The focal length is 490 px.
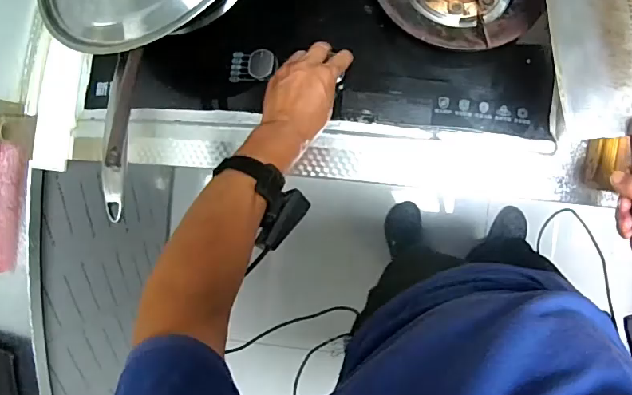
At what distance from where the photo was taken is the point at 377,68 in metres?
0.64

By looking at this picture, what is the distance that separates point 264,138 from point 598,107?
35.9 centimetres

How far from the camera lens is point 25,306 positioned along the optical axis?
728mm

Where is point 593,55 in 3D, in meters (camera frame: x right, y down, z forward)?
(0.291, -0.161, 0.454)

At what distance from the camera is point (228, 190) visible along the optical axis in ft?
1.45

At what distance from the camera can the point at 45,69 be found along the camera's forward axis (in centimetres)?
71.7

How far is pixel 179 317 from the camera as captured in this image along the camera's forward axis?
0.36 m

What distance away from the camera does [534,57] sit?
2.001ft

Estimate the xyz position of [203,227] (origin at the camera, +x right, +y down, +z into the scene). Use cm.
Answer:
(-9.5, 2.4, 40.4)

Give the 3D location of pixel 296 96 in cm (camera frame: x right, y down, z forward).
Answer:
(-2.3, -11.1, 53.5)

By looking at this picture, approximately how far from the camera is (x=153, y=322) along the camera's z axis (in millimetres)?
352

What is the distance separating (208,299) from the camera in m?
0.38

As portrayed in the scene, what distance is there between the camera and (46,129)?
722 millimetres
